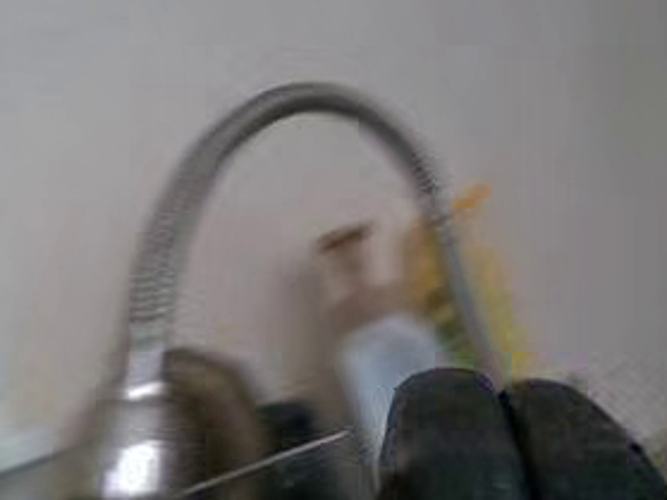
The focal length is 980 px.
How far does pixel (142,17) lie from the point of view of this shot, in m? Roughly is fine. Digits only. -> 0.58
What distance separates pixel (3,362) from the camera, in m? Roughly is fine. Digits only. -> 0.51
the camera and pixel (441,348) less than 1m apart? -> Yes.
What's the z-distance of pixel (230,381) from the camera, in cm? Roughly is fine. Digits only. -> 48
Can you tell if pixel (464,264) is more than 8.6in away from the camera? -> Yes.
